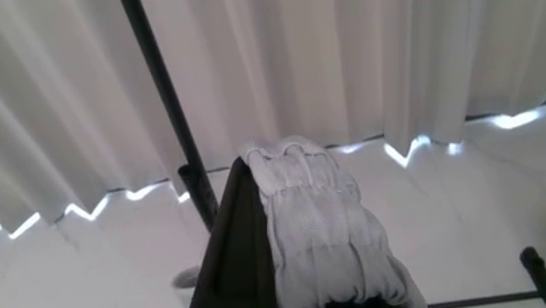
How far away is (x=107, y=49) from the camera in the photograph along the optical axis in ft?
4.04

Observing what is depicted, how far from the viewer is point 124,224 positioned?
63.00 inches

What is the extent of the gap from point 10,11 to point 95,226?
0.82 m

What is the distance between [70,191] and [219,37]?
2.698 feet

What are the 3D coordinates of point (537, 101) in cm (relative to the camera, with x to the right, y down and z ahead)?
(91.4, -17.7, 161.1)

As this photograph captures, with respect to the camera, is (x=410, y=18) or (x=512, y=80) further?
(x=512, y=80)

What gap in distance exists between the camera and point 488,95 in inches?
62.05

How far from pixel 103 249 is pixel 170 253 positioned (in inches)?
10.63

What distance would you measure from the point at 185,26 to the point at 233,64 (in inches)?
7.59

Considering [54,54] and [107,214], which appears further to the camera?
[107,214]

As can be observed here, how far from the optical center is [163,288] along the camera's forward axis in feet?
4.55

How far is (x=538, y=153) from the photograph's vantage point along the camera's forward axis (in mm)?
1525

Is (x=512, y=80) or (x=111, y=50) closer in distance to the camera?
(x=111, y=50)

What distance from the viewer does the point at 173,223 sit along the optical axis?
1.57m

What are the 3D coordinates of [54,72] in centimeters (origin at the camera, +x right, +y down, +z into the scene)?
(-67.4, -25.2, 129.5)

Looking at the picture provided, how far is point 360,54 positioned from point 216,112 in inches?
19.86

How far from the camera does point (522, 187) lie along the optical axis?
144.3 centimetres

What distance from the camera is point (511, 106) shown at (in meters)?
1.60

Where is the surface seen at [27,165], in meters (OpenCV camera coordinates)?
(-0.896, 0.042, 1.509)

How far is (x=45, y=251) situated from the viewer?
5.156ft

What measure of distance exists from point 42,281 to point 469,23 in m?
1.62
